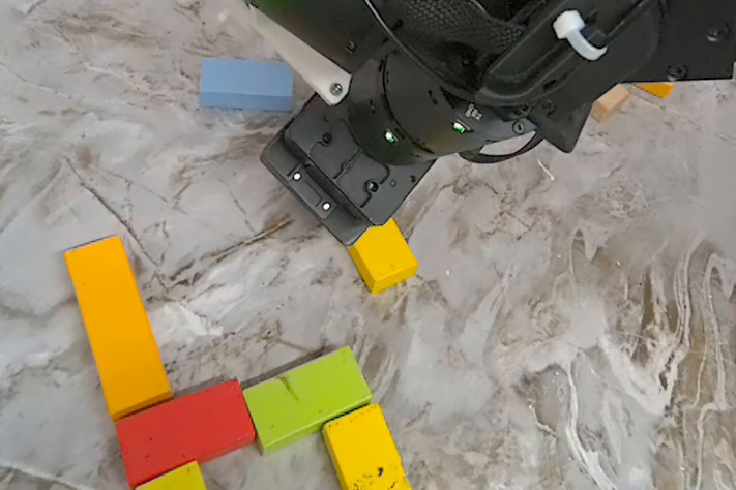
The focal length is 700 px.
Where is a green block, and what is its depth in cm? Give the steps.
Location: (323, 388)
Edge pixels: (254, 422), (361, 376)
Apparent size = √((361 - 254)² + (422 - 376)²) = 116 px
True size ≈ 5.8 cm
Distance = focal length · true size / apparent size = 700 · 5.8 / 116 = 35.0 cm
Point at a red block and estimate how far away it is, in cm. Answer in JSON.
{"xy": [199, 426], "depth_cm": 33.6}
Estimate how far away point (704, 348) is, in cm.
42.5
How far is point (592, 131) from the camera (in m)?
0.50
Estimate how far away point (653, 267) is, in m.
0.45
